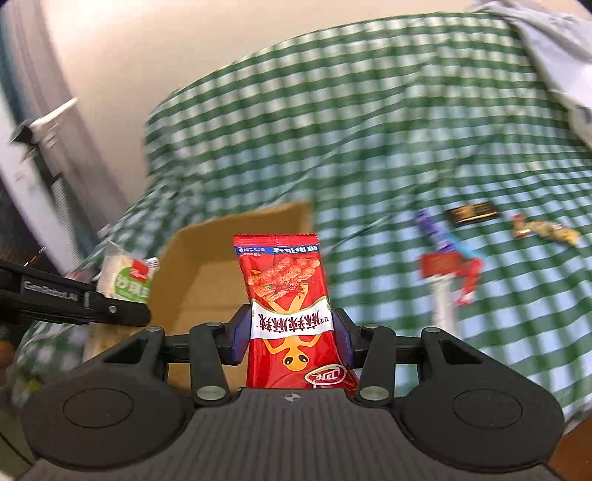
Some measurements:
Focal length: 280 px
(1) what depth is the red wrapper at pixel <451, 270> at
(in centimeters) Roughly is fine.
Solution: 40
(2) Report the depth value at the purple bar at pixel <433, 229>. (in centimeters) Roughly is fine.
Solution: 47
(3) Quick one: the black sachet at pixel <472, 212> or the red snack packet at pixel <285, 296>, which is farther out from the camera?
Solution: black sachet
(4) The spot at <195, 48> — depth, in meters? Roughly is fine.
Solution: 0.69
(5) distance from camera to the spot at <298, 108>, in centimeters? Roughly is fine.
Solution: 64
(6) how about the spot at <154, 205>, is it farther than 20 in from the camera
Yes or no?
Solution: Yes.
